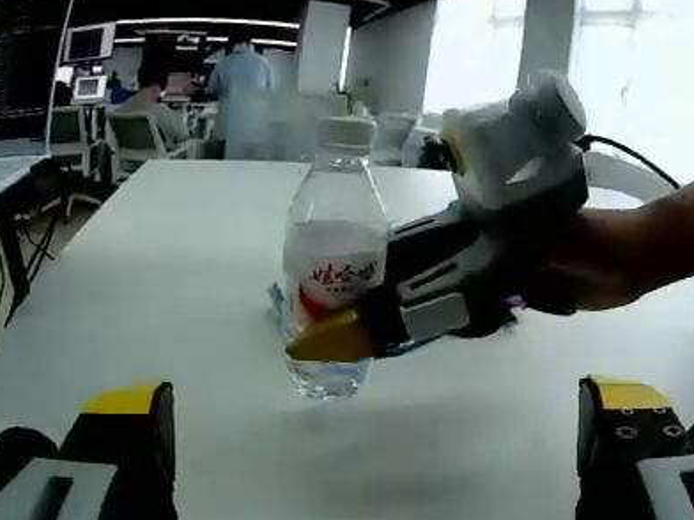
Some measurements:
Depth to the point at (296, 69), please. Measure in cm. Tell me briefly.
The range from the camera to the point at (296, 69) is 499.0 centimeters.
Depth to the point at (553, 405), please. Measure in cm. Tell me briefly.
The range from the camera to the point at (553, 405) is 29.0 centimeters.
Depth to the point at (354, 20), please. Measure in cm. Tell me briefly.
The range from the camera to the point at (354, 20) is 556.5 centimeters.
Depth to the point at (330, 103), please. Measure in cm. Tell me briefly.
The range from the camera to the point at (330, 103) is 129.9 centimeters.
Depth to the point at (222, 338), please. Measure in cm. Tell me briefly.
The range from the camera to the point at (222, 338) is 34.6 centimeters.
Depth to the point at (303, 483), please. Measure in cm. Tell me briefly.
The range from the camera to the point at (303, 483) is 21.5 centimeters.
